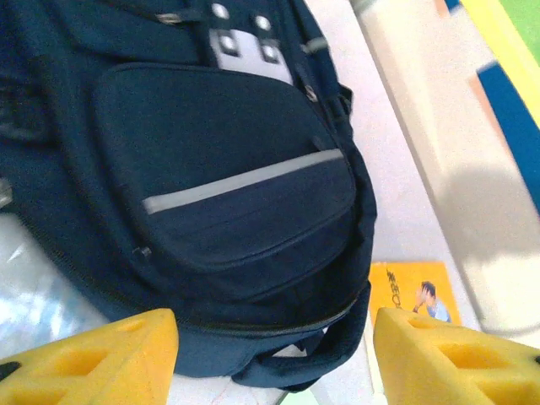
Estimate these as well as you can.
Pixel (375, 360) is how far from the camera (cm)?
about 37.3 cm
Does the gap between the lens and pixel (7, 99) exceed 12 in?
no
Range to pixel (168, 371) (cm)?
about 8.8 cm
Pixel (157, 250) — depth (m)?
about 0.191 m
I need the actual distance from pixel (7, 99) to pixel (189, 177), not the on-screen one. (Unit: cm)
about 10.6 cm
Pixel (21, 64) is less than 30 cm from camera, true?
yes
